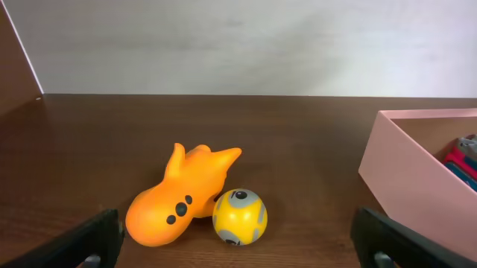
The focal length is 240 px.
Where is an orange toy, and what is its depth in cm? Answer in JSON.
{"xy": [177, 201], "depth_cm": 24.9}
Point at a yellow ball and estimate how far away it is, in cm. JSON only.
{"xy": [239, 216], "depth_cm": 23.4}
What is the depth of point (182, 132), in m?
0.465
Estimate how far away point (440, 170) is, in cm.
21.4
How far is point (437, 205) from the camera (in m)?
0.213
